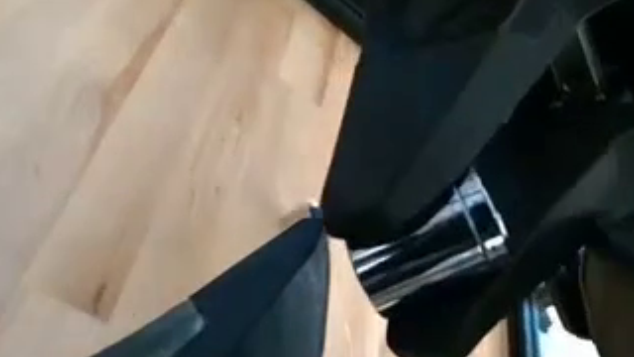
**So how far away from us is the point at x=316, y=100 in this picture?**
Close to 51.7 cm.

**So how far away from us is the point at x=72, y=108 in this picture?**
Close to 36.8 cm.

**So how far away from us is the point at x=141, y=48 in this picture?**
Close to 42.1 cm.

